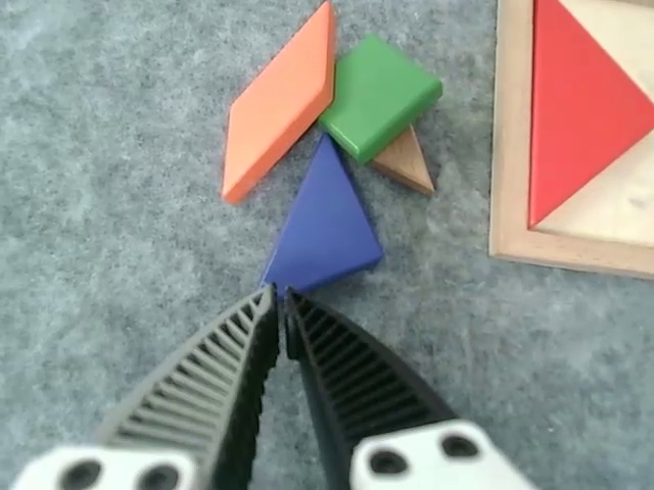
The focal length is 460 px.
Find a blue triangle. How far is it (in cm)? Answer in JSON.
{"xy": [328, 242], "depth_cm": 14.7}
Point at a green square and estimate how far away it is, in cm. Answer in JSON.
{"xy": [382, 91], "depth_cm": 14.9}
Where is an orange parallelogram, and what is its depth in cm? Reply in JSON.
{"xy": [289, 94], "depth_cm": 15.0}
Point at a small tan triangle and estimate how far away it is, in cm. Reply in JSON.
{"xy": [401, 160], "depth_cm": 15.6}
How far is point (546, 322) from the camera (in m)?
0.157
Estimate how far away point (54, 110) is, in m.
0.159
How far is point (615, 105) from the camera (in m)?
0.166
